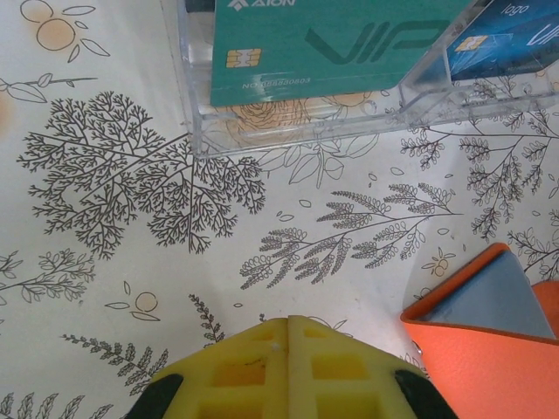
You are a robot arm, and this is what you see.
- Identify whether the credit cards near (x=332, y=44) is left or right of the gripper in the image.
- Right.
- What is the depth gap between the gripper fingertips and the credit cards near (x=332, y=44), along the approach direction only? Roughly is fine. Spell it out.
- Six centimetres.
